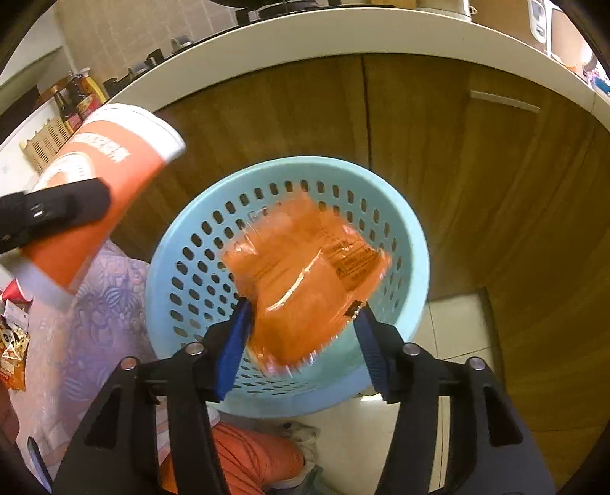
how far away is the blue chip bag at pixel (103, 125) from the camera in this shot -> I don't see the blue chip bag anywhere in the frame.
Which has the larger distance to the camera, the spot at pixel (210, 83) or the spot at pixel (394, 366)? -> The spot at pixel (210, 83)
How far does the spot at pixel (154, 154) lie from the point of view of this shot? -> 10.4 centimetres
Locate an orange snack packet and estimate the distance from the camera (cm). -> (305, 274), 10.3 centimetres
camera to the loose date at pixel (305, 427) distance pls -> I can't find the loose date in this picture.
